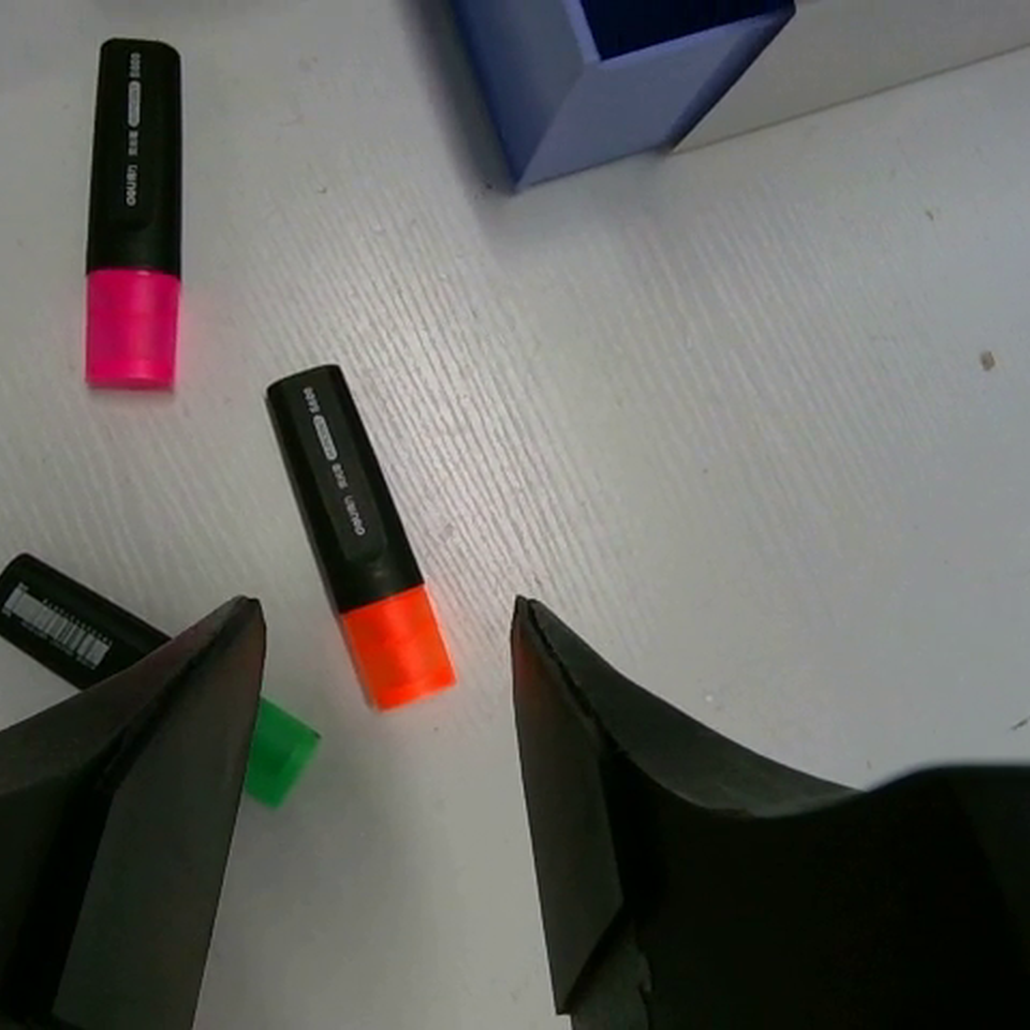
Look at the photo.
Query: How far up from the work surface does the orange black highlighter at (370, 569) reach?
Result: About 16mm
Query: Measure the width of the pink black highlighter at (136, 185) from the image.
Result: About 26mm
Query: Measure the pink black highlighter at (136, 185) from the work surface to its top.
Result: About 16mm
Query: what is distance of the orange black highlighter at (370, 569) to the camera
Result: About 251mm
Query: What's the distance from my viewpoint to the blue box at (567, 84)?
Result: About 209mm
